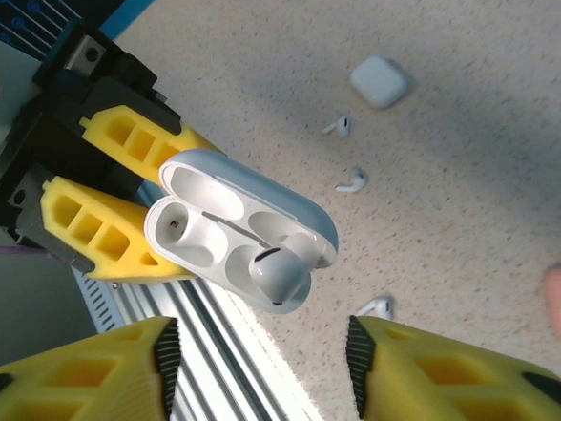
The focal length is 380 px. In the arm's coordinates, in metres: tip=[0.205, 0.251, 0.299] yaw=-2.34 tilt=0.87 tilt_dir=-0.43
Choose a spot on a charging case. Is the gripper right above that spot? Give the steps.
Charging case: pixel (222, 213)
Spot straight below the gripper: (378, 331)
Offset right in the picture ≈ -0.016 m
Offset up in the picture ≈ 0.036 m
Picture right, in the arm's axes = (cos(yaw), sin(yaw)) = (cos(-2.34), sin(-2.34)) = (-0.696, -0.718)
Picture up, in the arm's axes = (-sin(yaw), cos(yaw)) = (0.718, -0.696)
Move = offset right × picture right + offset up × picture up = -0.016 × (-0.696, -0.718) + 0.036 × (0.718, -0.696) = (0.037, -0.014) m
Target = tip + move = (0.205, 0.251) + (0.037, -0.014) = (0.242, 0.237) m
Distance to move = √(0.037² + (-0.014)²) = 0.040 m
Lined up (within 0.02 m)? 0.040 ≥ 0.02, so no
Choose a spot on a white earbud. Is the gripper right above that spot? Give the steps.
White earbud: pixel (382, 305)
Spot straight below the gripper: (378, 331)
Offset right in the picture ≈ 0.007 m
Offset up in the picture ≈ 0.022 m
Picture right, in the arm's axes = (cos(yaw), sin(yaw)) = (cos(-2.34), sin(-2.34)) = (-0.696, -0.718)
Picture up, in the arm's axes = (-sin(yaw), cos(yaw)) = (0.718, -0.696)
Move = offset right × picture right + offset up × picture up = 0.007 × (-0.696, -0.718) + 0.022 × (0.718, -0.696) = (0.011, -0.020) m
Target = tip + move = (0.205, 0.251) + (0.011, -0.020) = (0.216, 0.231) m
Distance to move = √(0.011² + (-0.020)²) = 0.023 m
Lined up (within 0.02 m)? 0.023 ≥ 0.02, so no
